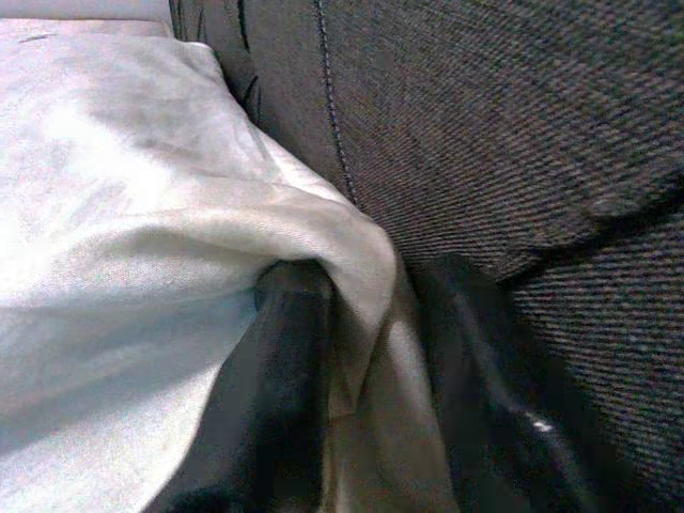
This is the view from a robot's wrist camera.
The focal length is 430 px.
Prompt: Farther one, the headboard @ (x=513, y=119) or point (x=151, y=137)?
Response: Point (x=151, y=137)

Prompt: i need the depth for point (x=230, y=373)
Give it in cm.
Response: ~6.3 centimeters

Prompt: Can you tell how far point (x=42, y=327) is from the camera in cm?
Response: ~8.1 centimeters

